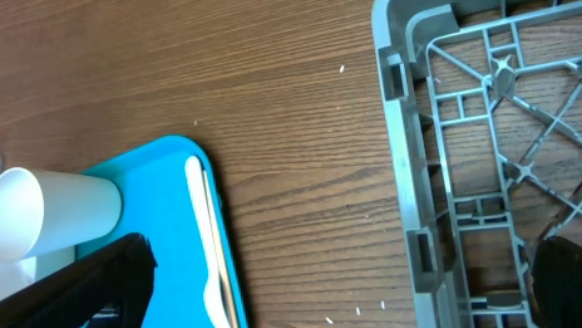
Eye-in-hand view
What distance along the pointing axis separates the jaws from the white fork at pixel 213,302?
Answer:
0.163 m
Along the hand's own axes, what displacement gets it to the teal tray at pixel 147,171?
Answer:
left: 0.192 m, down: 0.150 m, forward: 0.260 m
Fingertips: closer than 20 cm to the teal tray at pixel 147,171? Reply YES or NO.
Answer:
NO
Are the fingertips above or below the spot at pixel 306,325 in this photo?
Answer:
above
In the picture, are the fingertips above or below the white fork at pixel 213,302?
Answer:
above
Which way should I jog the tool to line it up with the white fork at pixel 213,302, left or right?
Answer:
left
